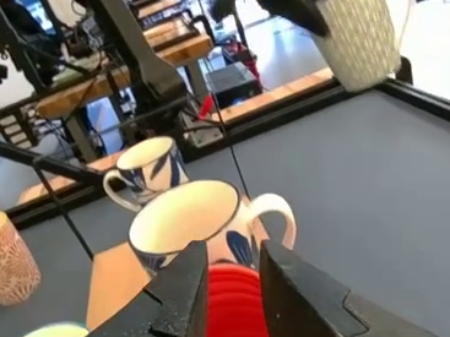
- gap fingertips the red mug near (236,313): 13.1 cm
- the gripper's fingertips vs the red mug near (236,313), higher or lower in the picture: higher
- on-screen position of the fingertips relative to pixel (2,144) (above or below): below
